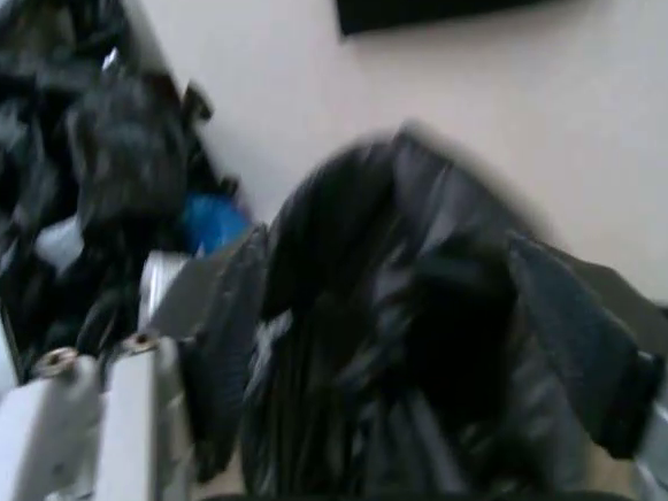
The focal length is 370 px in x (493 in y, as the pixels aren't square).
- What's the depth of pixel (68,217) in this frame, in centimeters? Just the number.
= 60.4
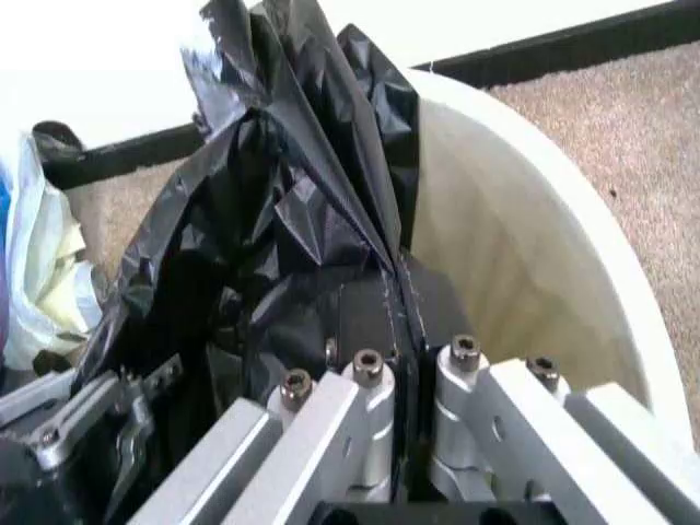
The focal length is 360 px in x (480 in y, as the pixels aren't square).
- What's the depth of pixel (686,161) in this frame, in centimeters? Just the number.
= 42.0
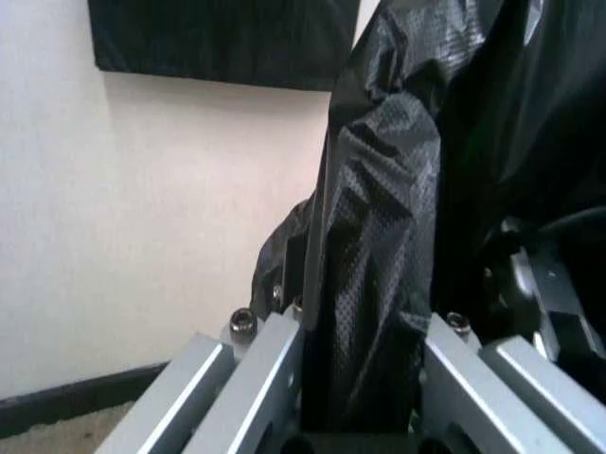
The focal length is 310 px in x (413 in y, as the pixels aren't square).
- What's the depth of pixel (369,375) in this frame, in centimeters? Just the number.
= 8.0
